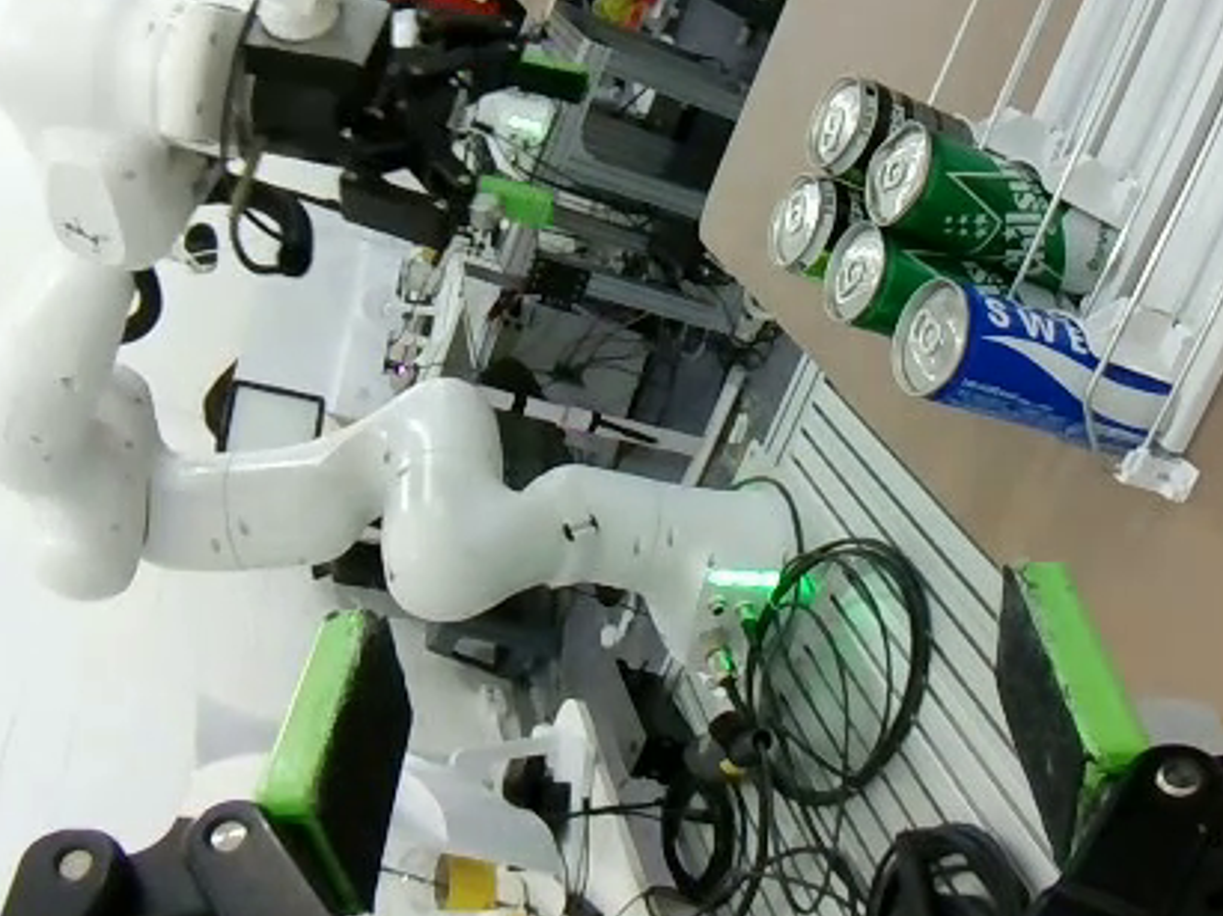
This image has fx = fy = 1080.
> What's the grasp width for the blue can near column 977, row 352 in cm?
5.0
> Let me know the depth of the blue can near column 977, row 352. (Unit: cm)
43.4
